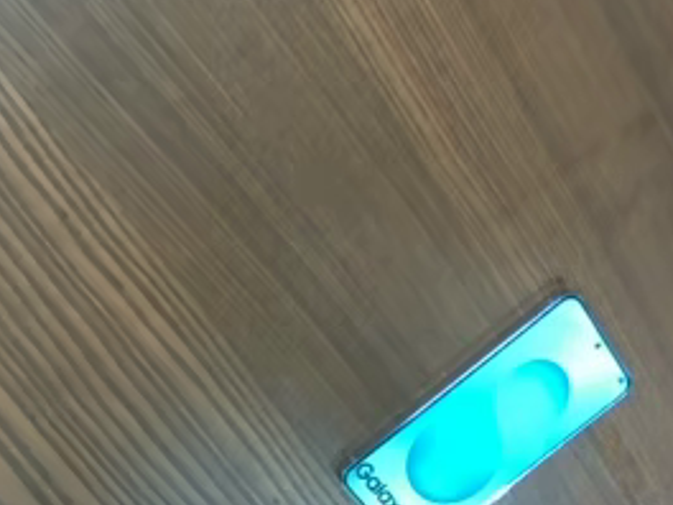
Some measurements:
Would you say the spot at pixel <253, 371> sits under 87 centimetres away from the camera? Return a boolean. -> True
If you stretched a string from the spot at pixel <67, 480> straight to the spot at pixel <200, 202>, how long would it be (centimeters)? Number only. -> 14.2
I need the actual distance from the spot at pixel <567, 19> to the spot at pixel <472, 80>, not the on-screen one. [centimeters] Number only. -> 5.0
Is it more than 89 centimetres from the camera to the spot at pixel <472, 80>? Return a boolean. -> False
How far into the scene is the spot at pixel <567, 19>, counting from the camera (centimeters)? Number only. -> 38.5
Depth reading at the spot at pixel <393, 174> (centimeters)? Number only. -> 37.6
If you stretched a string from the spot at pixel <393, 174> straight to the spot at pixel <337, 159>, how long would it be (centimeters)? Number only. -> 2.8
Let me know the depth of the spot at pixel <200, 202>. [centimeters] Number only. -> 34.9
